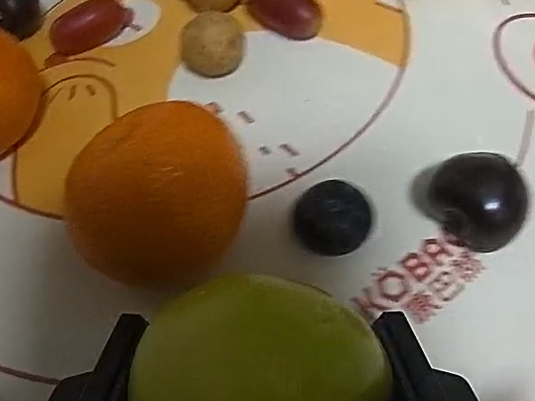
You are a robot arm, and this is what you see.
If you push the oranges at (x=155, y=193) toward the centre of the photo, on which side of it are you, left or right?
left
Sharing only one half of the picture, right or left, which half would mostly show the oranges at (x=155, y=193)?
left
